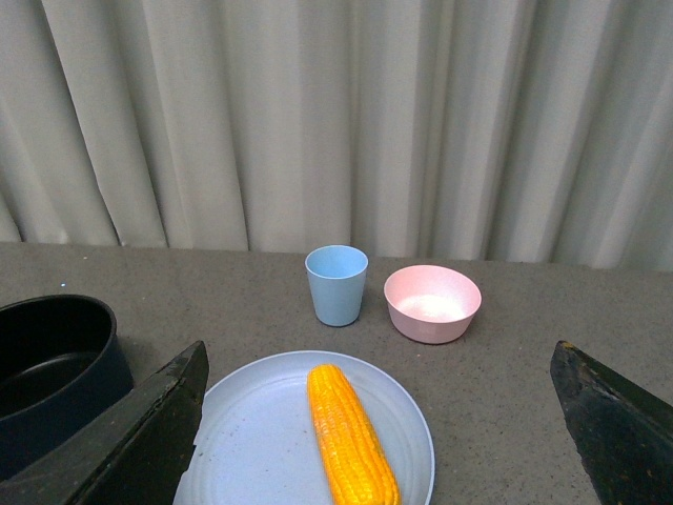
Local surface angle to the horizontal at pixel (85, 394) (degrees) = 83°
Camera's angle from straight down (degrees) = 60°
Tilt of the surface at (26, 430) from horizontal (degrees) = 80°
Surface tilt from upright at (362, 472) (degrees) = 89°
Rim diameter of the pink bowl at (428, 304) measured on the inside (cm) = 11.1 centimeters
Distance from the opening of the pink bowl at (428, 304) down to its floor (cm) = 4.5 centimeters
